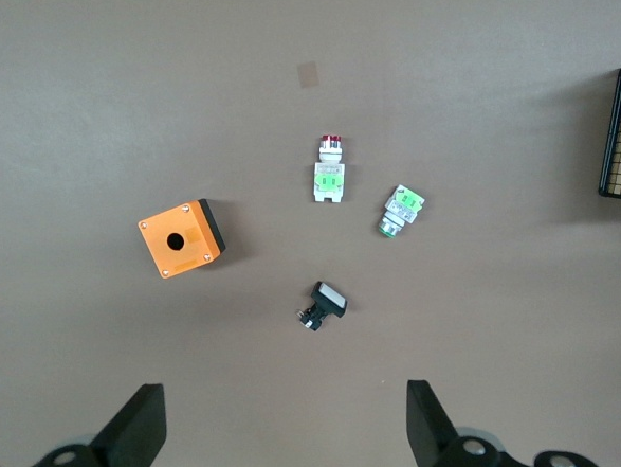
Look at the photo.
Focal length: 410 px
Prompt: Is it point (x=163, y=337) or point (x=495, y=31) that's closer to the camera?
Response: Point (x=495, y=31)

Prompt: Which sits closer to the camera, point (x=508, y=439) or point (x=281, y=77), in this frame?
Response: Point (x=281, y=77)

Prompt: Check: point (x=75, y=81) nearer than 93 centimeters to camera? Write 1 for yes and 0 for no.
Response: 1

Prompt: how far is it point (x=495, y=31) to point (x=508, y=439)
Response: 56.1 centimeters

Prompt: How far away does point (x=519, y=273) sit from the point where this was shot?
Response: 54.5 centimeters

